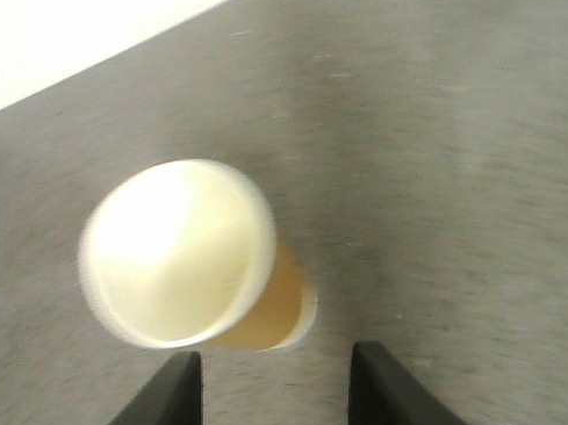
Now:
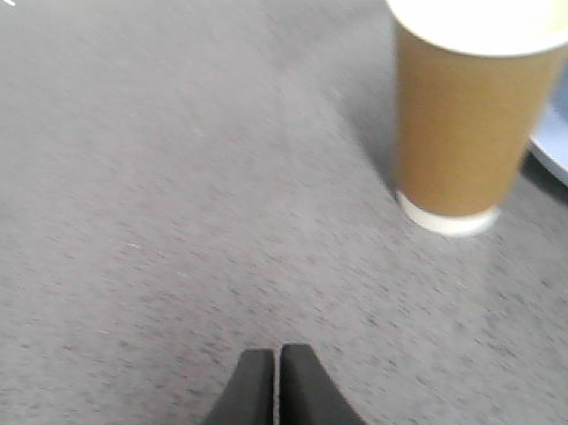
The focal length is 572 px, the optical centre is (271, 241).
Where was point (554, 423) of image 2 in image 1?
out of view
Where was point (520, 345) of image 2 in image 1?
out of view
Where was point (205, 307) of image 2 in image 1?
out of view
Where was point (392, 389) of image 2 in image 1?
out of view
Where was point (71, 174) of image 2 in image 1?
[258, 381]
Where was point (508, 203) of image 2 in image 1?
out of view
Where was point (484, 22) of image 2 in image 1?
out of view
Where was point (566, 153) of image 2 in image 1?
out of view
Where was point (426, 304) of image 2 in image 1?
out of view
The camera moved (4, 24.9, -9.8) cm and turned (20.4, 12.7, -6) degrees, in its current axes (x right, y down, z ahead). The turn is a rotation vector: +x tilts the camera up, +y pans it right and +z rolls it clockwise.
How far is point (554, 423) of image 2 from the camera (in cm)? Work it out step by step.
Match in image 1: out of view, so can't triangulate
Estimated depth ≈ 25.8 cm
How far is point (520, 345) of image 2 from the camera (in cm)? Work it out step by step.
Match in image 1: out of view, so can't triangulate
Estimated depth ≈ 28.4 cm
